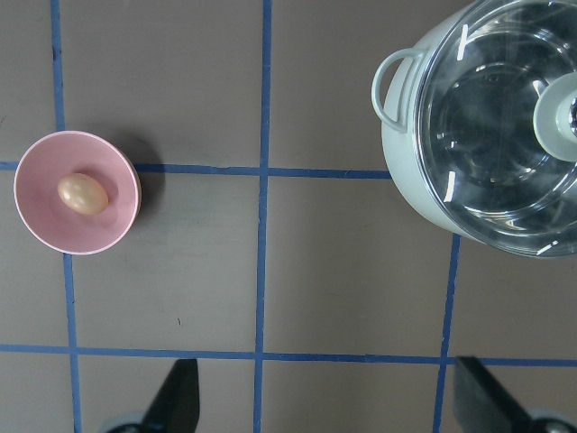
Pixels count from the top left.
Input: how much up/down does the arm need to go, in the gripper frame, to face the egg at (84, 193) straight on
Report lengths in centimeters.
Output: 5.2 up
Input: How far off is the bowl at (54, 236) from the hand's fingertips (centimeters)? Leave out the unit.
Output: 41.4
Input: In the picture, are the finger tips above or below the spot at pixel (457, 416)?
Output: above
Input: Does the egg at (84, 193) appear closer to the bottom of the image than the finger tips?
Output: no
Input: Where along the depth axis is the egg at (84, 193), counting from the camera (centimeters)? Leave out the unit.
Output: 47.9
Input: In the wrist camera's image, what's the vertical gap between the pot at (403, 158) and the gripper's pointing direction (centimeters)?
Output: 8.9 up
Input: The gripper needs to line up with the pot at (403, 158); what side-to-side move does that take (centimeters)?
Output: 9.7 right
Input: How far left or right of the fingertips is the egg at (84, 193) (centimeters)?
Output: 25.0 left
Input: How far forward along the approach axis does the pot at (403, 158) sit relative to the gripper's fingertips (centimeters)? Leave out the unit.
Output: 25.7
